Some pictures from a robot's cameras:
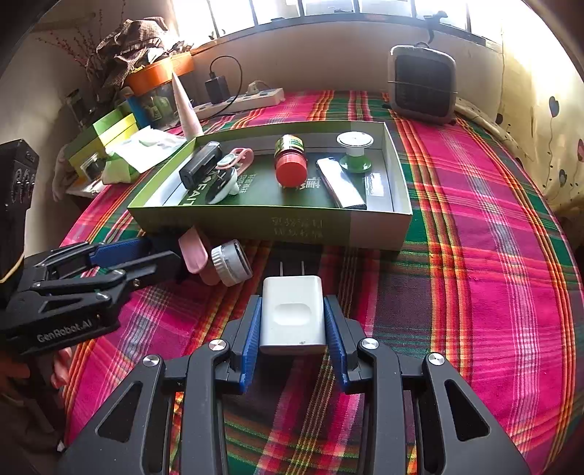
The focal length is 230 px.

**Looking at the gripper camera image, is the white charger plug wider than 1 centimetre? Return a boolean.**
true

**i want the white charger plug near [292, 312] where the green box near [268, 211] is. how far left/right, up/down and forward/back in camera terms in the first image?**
left: 1.5 centimetres; up: 5.4 centimetres; forward: 3.2 centimetres

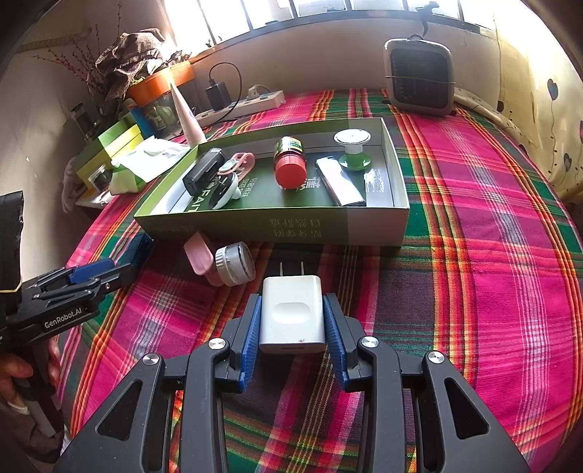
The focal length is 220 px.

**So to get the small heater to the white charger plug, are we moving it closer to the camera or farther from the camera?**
closer

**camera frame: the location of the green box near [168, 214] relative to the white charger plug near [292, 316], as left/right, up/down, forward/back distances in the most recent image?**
left: 10.2 centimetres; up: 6.0 centimetres; forward: 6.1 centimetres

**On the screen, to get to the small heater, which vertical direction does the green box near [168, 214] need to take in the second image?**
up

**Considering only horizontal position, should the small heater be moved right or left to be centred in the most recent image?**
left

